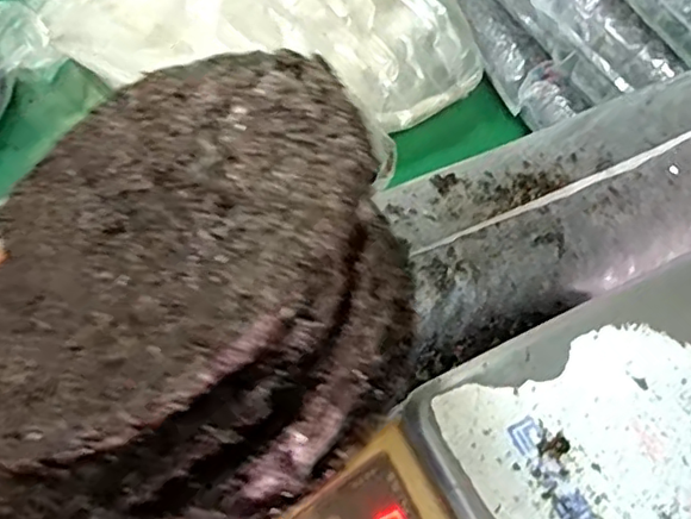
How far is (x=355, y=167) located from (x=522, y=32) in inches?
59.69

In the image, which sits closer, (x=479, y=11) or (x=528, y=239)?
(x=528, y=239)

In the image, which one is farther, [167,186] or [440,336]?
[440,336]

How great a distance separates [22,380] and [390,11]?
1572 mm

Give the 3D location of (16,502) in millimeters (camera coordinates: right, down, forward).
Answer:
(-113, 83, 243)

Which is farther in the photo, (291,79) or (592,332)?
(592,332)

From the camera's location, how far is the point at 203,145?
0.296 meters

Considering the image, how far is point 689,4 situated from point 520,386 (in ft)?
2.980

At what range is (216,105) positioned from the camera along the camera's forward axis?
31.5 cm

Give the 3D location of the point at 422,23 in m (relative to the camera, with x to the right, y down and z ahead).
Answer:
(0.191, -0.584, 1.628)

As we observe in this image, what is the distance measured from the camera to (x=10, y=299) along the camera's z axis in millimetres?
295

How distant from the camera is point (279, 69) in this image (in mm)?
313

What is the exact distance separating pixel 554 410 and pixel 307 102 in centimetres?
20.8

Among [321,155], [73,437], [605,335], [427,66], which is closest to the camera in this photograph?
[73,437]

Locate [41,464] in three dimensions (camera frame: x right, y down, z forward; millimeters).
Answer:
(-97, 65, 225)

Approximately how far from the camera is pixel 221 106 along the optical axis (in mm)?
313

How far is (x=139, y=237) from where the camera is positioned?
0.277m

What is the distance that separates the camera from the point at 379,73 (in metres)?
1.540

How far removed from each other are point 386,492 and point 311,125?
217 millimetres

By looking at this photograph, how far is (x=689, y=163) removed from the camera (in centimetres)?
58.6

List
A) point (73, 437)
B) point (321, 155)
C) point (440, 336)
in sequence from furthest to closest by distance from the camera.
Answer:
point (440, 336) > point (321, 155) > point (73, 437)

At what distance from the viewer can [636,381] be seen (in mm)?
366

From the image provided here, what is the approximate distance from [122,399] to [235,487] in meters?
0.048
